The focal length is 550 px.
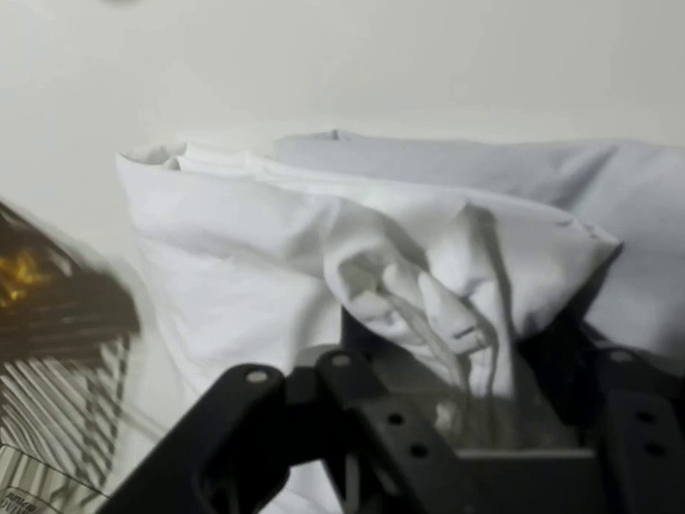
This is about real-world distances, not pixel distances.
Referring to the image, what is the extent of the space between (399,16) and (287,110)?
50 millimetres

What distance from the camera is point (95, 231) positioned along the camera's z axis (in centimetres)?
25.8

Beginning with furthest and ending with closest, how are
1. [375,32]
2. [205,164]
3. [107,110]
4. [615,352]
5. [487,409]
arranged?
[107,110] > [205,164] > [375,32] > [487,409] > [615,352]

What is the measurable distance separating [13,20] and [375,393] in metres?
0.216

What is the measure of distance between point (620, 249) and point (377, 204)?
6.8 centimetres

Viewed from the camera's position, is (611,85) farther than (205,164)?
No

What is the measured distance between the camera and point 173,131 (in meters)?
0.215

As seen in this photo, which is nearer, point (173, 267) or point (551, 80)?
point (551, 80)

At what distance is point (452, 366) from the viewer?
143 mm

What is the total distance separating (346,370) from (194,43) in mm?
135

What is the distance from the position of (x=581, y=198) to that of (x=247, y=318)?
0.342ft

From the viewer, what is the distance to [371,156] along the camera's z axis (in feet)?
0.565

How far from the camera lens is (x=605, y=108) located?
0.498 ft

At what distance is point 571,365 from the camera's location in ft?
0.434

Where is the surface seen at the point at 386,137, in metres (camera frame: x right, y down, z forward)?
(0.014, -0.039, 0.180)

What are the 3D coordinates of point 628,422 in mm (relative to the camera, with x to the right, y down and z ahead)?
(49, 28, 94)

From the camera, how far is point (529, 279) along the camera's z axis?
0.475 ft

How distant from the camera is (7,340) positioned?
0.329 m

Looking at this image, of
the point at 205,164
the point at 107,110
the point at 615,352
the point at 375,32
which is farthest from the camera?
the point at 107,110

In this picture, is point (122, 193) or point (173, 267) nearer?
point (173, 267)

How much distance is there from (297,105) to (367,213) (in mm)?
58

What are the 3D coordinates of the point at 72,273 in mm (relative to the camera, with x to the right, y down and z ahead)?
(-136, 8, 279)

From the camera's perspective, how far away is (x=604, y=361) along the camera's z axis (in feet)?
0.402
